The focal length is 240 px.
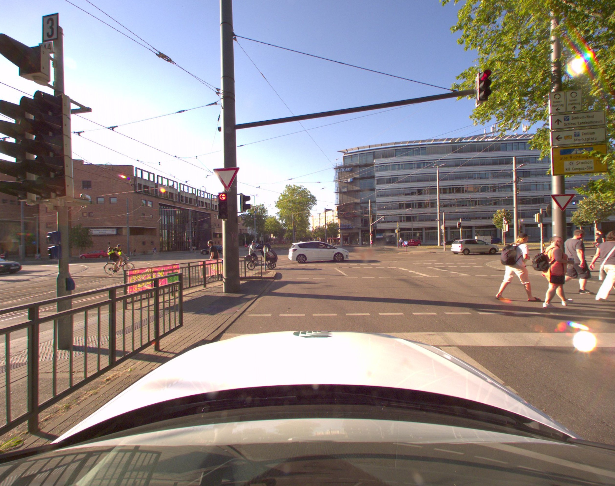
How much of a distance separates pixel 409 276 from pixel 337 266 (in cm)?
511

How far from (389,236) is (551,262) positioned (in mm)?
58279

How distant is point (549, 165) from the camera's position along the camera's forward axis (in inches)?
398

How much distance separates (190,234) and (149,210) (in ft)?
35.3

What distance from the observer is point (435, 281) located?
348 inches

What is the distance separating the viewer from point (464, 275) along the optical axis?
33.3ft

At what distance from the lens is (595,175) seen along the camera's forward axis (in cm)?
1210

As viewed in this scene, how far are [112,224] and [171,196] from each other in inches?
668

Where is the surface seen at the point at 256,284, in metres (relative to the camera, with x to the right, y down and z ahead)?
(-1.87, 1.53, 8.80)

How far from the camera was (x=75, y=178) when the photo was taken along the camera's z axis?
10.6 feet

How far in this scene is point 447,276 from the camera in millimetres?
9872

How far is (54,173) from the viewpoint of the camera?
10.7ft

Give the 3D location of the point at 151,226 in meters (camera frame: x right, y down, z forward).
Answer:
(-38.53, -3.99, 58.70)

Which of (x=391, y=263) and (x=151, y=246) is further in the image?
(x=151, y=246)

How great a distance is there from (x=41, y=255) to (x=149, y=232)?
65.6ft

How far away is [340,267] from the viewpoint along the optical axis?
14.3 m

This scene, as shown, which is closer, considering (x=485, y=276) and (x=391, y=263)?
(x=485, y=276)

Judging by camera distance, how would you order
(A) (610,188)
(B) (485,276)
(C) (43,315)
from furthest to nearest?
(A) (610,188)
(B) (485,276)
(C) (43,315)

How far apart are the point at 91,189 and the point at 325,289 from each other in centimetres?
6677

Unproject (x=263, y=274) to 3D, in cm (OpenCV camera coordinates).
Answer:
(-196, 141, 1069)

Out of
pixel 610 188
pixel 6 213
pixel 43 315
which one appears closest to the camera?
pixel 43 315

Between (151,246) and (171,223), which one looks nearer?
(151,246)

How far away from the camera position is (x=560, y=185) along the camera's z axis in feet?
184
